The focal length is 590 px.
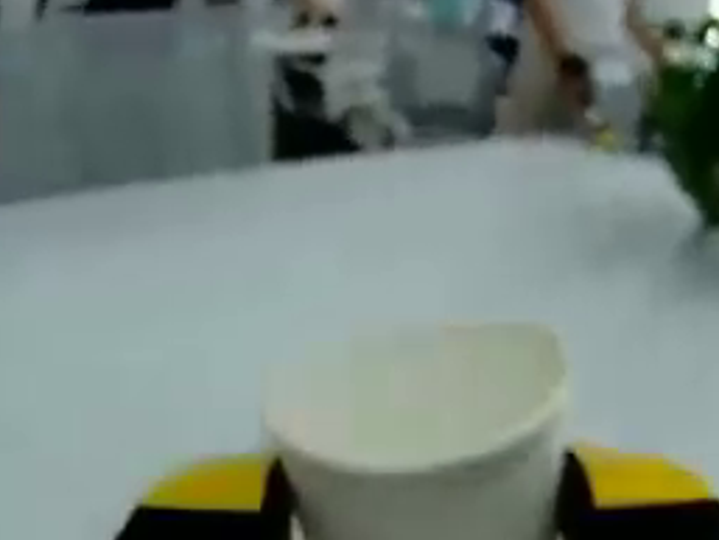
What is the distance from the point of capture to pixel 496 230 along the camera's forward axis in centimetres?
75.1

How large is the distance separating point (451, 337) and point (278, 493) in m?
0.045

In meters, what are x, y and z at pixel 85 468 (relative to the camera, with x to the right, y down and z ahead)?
(-0.188, 0.139, 0.364)

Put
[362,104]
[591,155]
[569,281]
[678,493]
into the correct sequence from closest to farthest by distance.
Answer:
[678,493]
[569,281]
[591,155]
[362,104]

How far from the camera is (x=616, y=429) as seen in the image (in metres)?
0.413

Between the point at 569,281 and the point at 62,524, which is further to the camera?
the point at 569,281

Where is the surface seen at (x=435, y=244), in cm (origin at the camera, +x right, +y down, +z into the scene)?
(9.0, -3.0, 71.1)

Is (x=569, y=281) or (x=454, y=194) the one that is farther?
(x=454, y=194)

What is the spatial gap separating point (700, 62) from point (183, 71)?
0.747m

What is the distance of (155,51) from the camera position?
854 millimetres

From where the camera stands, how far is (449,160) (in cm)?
102.9

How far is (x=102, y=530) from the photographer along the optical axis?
320 millimetres

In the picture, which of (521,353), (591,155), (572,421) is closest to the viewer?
(521,353)

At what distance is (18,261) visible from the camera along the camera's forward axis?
24.45 inches

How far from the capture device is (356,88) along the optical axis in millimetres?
2538

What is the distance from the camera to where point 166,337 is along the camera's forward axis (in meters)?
0.514

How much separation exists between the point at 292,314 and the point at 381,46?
212.4 cm

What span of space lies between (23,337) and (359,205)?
477mm

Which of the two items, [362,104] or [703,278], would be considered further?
[362,104]

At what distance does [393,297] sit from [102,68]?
588mm

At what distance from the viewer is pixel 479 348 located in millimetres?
113

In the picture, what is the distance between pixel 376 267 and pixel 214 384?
0.835 ft

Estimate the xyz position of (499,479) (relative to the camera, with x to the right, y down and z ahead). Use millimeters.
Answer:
(20, 32, 84)
